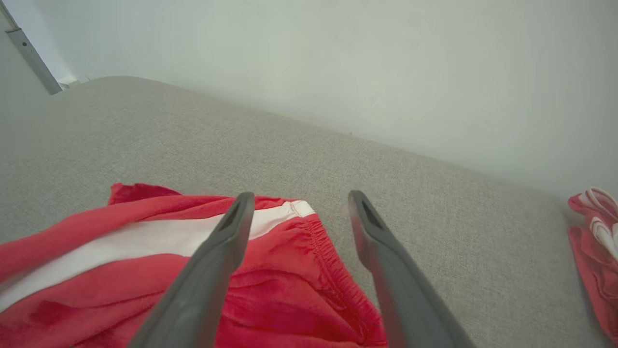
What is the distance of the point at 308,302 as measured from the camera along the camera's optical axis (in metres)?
0.157

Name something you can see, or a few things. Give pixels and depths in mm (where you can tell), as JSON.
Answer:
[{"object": "garment", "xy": [289, 289], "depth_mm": 158}, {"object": "red cloth", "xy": [594, 232]}]

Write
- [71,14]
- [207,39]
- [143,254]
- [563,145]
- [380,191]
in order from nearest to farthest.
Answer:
[143,254]
[380,191]
[563,145]
[207,39]
[71,14]

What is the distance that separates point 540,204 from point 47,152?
2.066 ft

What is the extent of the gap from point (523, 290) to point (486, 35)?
34.5 cm

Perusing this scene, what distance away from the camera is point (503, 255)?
0.218 metres

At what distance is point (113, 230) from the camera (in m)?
0.159

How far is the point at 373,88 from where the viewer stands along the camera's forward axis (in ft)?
1.470

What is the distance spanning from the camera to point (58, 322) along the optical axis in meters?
0.139

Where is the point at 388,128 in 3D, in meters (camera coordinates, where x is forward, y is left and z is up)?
(0.484, -0.161, 0.131)

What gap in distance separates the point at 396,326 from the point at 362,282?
0.141 meters

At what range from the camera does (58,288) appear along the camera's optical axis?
135 mm

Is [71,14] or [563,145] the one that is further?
[71,14]

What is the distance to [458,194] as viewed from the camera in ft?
0.910

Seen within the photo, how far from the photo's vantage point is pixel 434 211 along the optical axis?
0.836 feet

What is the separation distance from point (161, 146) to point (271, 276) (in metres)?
0.257

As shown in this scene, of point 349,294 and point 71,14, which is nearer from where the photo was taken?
point 349,294

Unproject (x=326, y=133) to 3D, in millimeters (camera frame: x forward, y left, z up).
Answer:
(372, -25, 93)
